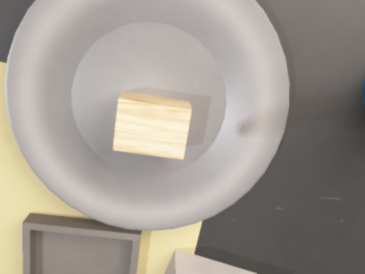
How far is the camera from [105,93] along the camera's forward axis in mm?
306

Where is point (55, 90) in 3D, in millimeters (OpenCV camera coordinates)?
(-112, -41, 299)

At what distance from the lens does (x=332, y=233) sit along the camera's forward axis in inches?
14.26

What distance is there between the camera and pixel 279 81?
0.295 m

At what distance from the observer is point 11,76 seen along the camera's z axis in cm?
28.4

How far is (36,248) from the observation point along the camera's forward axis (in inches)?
13.78

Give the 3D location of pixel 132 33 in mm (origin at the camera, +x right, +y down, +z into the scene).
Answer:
(-43, -89, 292)

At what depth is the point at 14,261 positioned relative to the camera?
14.05 inches

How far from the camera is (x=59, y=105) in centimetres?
30.4

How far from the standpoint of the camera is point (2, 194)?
1.097 feet

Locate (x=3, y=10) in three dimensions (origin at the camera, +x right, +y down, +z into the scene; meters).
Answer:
(-0.152, -0.108, 0.287)

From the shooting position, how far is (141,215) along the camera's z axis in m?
0.329
